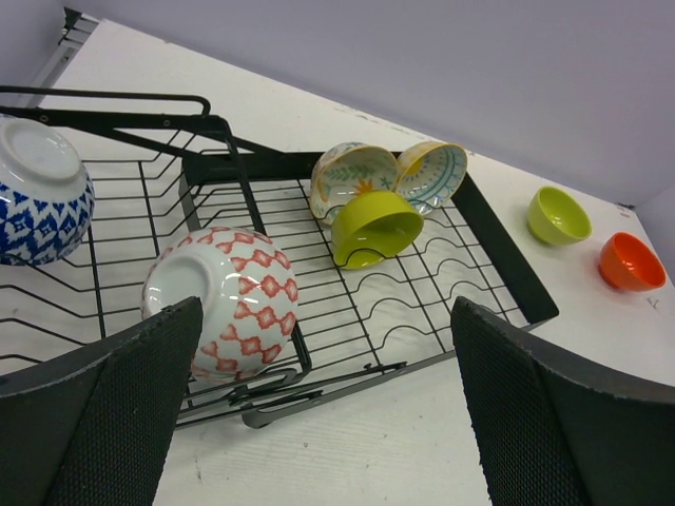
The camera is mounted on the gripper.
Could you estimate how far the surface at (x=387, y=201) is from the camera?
approx. 44.2 centimetres

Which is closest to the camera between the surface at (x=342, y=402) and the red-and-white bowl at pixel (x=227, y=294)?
the red-and-white bowl at pixel (x=227, y=294)

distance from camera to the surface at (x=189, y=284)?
approx. 25.4 centimetres

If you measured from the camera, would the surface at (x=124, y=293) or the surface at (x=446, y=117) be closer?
the surface at (x=124, y=293)

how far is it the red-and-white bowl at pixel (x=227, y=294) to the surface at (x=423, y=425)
approx. 29.5 centimetres

